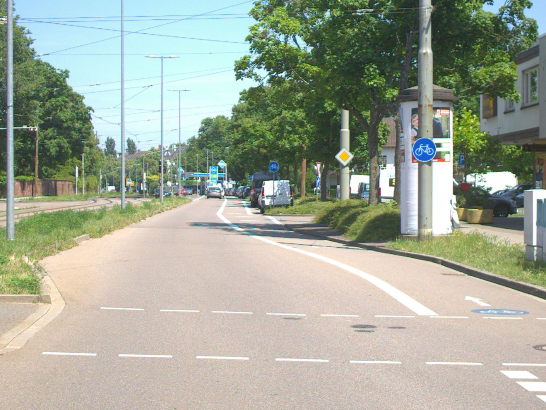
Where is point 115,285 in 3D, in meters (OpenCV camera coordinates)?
(-2.42, 1.22, 20.29)

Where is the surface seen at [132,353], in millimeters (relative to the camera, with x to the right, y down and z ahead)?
(-1312, 1378, 12391)

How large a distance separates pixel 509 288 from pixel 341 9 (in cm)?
2233

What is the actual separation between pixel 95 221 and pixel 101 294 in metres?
20.2

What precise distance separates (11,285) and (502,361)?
7.93 metres

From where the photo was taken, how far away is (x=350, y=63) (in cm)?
3983

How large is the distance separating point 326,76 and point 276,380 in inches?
1344

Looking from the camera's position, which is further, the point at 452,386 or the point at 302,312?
the point at 302,312

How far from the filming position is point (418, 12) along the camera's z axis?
131 feet

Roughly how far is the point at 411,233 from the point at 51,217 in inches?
405

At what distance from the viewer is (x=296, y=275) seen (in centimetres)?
2369

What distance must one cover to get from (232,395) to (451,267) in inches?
708

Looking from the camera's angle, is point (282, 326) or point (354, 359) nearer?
point (354, 359)

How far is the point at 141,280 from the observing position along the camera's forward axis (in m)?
21.4

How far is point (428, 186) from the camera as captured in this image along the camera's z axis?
35095 mm

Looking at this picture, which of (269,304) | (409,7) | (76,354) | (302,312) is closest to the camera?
(76,354)

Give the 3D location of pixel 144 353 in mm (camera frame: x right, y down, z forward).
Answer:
(-1207, 1392, 12510)

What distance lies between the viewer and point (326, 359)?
12499 millimetres

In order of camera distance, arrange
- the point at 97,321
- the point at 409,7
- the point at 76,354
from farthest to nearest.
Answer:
the point at 409,7
the point at 97,321
the point at 76,354

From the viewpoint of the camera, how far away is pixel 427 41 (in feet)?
133

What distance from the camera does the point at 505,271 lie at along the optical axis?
79.5 feet

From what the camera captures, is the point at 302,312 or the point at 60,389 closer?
the point at 60,389

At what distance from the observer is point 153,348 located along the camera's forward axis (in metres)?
12.9
